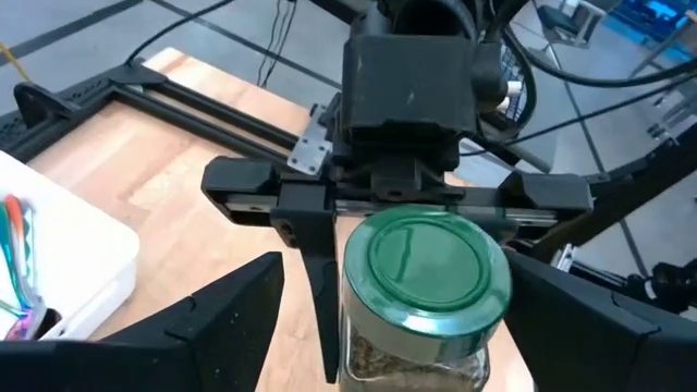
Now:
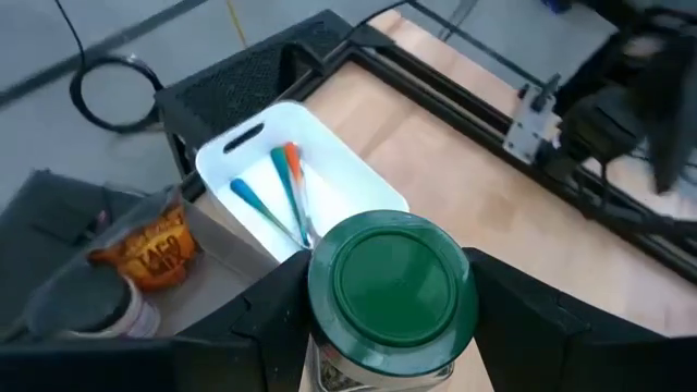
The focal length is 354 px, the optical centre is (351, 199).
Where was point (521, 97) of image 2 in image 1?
[311, 115]
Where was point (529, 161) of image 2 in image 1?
[314, 172]
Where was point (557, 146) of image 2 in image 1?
[332, 155]
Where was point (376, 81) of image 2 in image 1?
[147, 118]
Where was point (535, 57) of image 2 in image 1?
hidden
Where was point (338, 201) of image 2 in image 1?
[78, 251]
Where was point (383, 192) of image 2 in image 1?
[109, 229]
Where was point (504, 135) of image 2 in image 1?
[290, 152]
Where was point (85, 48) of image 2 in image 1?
out of view
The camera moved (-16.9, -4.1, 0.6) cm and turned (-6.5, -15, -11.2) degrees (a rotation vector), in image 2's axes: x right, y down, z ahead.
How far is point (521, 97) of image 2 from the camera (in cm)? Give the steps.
In image 1: (311, 115)
Lens distortion: small
Corrected for the turn = (311, 115) rotated by (6.5, 15, 11.2) degrees = (426, 73)
Shift in x = 426 - 521 = -95 px
Pixels from centre = 426 - 351 = 75 px
Depth = (focal length × move right - pixels from centre × move ahead) / shift = (354 × (-16.9) - 75 × 0.6) / (-95) = (-5982.6 - 45) / (-95) = -6027.6 / (-95) = 63.4 cm
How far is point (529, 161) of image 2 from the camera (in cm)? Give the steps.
In image 1: (314, 172)
Lens distortion: small
Corrected for the turn = (314, 172) rotated by (6.5, 15, 11.2) degrees = (417, 133)
Shift in x = 417 - 529 = -112 px
Pixels from centre = 417 - 351 = 66 px
Depth = (focal length × move right - pixels from centre × move ahead) / shift = (354 × (-16.9) - 66 × 0.6) / (-112) = (-5982.6 - 39.6) / (-112) = -6022.2 / (-112) = 53.8 cm
